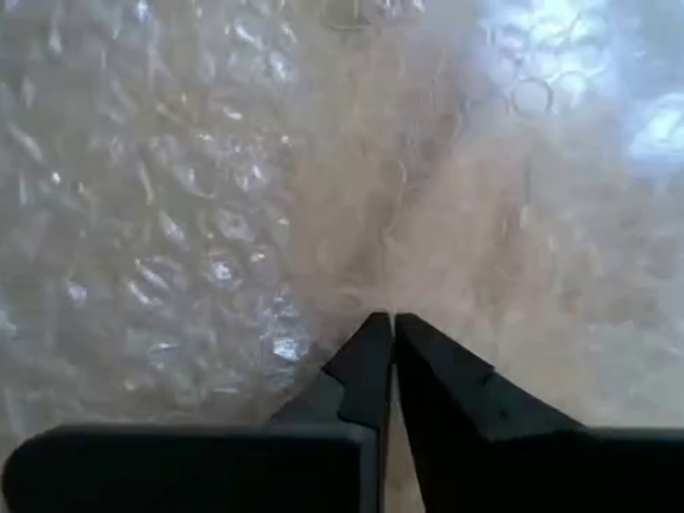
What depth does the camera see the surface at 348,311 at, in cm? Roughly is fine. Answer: 10 centimetres
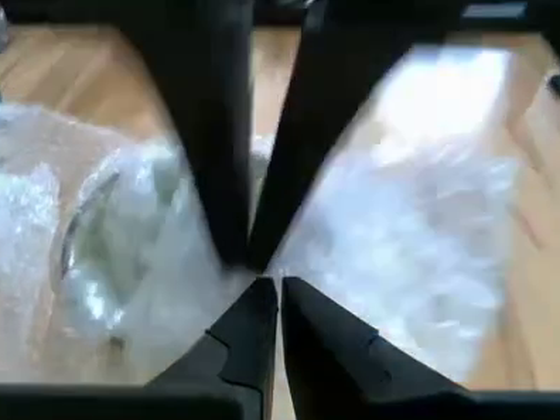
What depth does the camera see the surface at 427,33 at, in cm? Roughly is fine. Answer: 8 centimetres
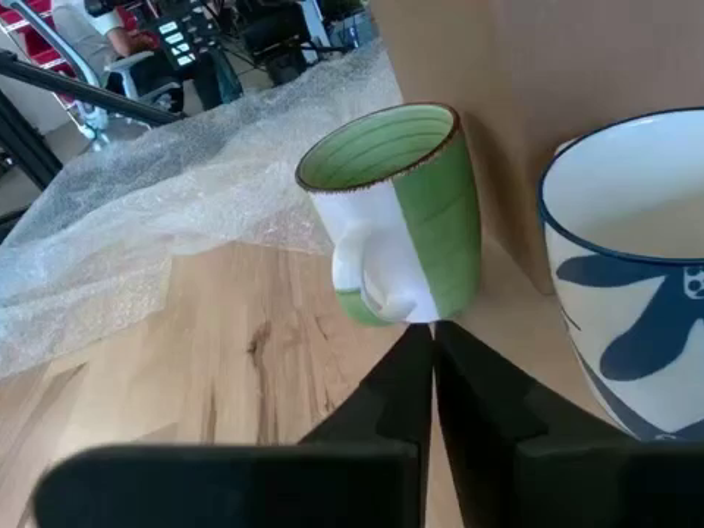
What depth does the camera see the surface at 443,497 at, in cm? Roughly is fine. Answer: 19 centimetres
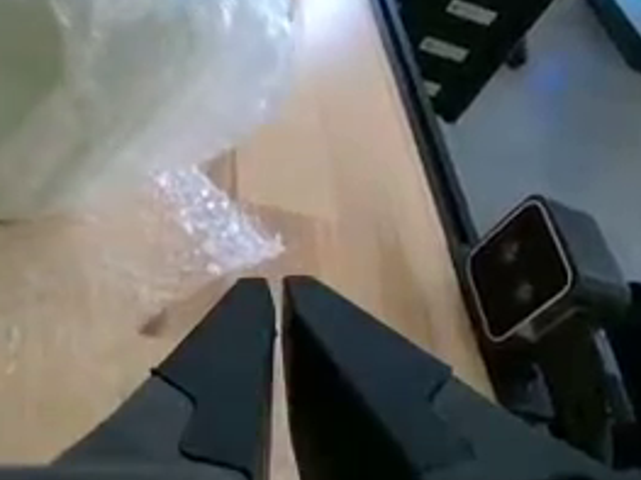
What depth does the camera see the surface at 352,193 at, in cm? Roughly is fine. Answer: 35 centimetres
